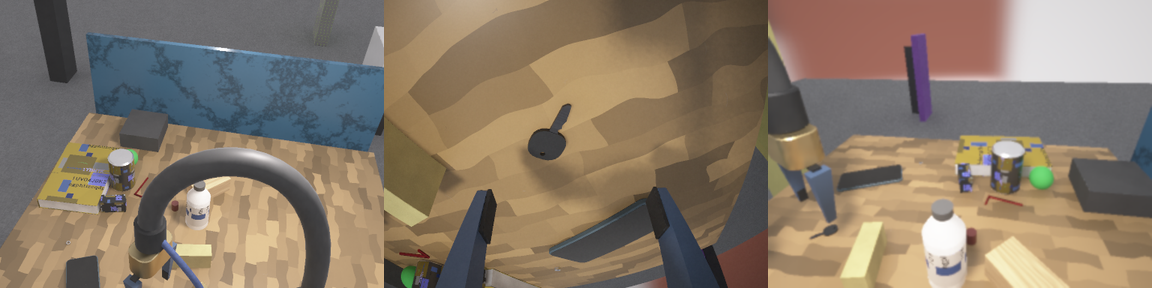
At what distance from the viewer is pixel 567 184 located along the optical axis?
7.66 inches

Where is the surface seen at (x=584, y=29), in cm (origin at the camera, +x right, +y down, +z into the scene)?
(0.6, -6.4, 11.2)

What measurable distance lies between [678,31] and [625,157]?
0.350 feet

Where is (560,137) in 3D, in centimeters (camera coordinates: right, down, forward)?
(-1.1, -0.5, 15.5)

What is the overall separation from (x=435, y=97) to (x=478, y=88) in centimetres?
3.2

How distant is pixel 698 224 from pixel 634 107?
26.6cm

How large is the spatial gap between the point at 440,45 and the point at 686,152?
0.683ft

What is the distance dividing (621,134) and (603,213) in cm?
10.8

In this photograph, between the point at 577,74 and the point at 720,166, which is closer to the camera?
the point at 577,74

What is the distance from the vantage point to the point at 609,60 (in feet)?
0.41

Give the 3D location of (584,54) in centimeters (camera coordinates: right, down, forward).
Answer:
(0.6, -5.2, 12.2)

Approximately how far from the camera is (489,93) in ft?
0.43

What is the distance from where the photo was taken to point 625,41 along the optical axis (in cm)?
11.9

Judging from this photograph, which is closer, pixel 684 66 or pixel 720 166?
pixel 684 66

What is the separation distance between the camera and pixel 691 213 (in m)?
0.27

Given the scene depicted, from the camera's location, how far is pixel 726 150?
7.64 inches

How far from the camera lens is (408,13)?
0.09m

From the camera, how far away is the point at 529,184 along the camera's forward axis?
190mm

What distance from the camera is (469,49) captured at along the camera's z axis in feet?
0.36

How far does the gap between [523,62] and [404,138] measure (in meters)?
0.11
